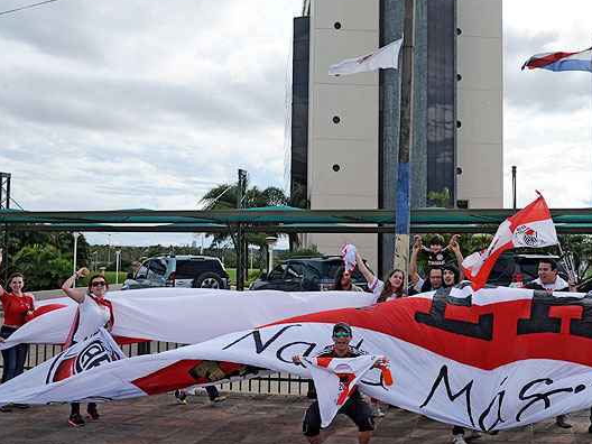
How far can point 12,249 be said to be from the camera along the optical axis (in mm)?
39435

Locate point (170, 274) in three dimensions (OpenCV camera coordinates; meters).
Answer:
(-3.60, 1.50, 20.09)

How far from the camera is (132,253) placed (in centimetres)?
7019

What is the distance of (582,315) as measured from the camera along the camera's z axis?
275 inches

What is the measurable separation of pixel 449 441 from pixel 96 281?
4.47 metres

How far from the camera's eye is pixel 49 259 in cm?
3701

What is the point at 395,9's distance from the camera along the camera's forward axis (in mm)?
40235

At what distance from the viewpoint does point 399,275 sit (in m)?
8.22

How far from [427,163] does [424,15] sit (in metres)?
8.91

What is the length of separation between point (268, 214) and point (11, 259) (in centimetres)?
2695

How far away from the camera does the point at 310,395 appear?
30.1 ft

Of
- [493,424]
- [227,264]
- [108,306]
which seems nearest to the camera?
[493,424]

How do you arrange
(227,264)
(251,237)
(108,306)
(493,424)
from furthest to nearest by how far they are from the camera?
(227,264), (251,237), (108,306), (493,424)

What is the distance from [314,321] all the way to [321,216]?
17.5 feet

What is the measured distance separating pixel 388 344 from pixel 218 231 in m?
8.73

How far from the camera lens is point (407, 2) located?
11.3m

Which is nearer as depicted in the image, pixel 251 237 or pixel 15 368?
pixel 15 368

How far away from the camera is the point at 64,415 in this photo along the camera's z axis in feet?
28.2

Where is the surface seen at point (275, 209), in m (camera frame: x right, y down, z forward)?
(-0.38, -0.24, 12.85)

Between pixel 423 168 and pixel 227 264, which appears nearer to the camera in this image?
pixel 423 168

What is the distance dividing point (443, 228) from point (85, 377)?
827cm

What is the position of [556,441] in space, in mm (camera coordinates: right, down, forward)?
(2759, 2324, 7100)

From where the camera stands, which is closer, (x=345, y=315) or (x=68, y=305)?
(x=345, y=315)
